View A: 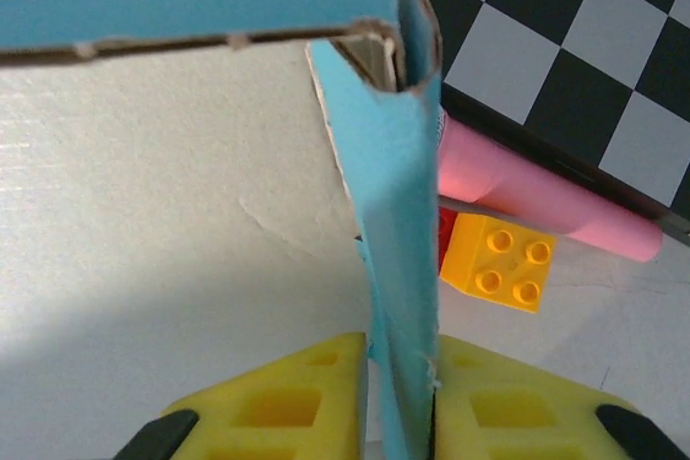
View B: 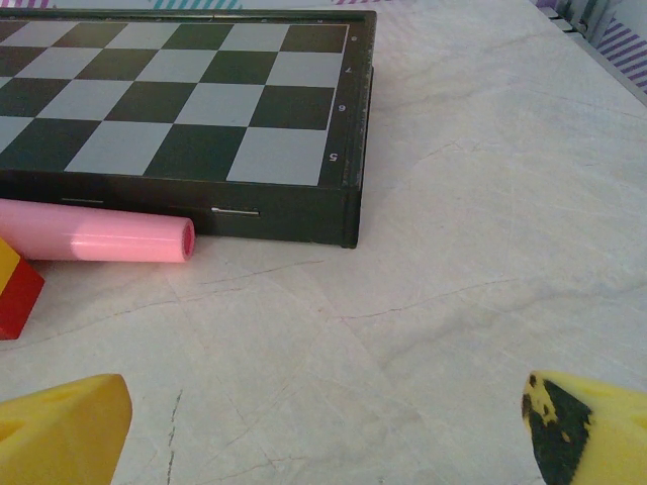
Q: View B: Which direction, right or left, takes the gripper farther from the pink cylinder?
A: right
